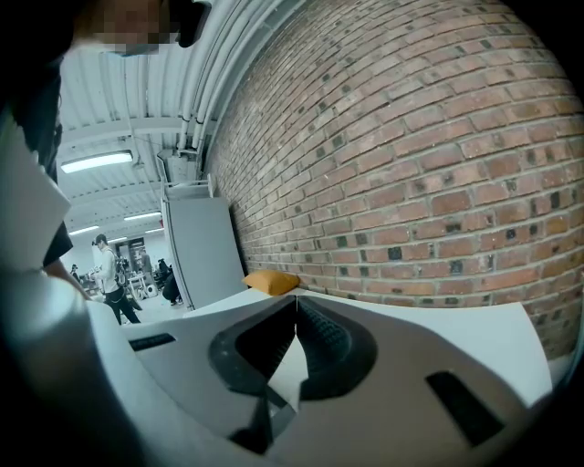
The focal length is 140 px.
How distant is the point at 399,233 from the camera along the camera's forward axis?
0.348 metres

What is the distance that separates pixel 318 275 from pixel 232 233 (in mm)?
909

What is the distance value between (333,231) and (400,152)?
343mm

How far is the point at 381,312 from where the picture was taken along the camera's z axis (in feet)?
1.170

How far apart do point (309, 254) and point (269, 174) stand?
49.6 cm

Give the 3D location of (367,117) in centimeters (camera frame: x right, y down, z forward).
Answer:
(23.1, -36.4, 32.7)

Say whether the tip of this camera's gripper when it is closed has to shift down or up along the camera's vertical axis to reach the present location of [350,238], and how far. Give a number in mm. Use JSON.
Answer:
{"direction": "up", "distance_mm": 31}

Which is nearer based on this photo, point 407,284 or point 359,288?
point 407,284

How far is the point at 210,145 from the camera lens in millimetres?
1746

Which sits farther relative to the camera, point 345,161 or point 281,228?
point 281,228

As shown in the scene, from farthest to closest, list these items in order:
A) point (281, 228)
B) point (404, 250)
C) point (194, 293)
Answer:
1. point (194, 293)
2. point (281, 228)
3. point (404, 250)

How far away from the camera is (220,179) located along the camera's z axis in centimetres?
150.0

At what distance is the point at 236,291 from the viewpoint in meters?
1.144

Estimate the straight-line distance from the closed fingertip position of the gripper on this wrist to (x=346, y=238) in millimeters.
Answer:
428

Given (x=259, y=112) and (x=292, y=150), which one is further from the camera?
(x=259, y=112)

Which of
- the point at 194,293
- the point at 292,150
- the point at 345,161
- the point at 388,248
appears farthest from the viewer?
the point at 194,293

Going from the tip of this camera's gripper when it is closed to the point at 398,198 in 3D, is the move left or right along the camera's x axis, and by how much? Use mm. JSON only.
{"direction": "right", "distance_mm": 305}

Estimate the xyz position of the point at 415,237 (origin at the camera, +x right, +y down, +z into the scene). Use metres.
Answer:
(0.343, 0.015, 0.314)

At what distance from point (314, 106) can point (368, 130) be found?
27.1 cm

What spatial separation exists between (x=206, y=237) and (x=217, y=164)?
106.2 cm

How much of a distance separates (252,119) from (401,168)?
3.201ft

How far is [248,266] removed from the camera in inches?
50.26

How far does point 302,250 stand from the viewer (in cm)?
67.0

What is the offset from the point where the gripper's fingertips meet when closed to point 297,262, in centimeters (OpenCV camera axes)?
(2.8, 10.5, 60.8)

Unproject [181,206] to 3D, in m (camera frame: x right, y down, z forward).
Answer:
(-0.905, -0.206, 0.913)

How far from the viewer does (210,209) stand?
3.556ft

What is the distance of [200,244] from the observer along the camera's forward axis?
0.990m
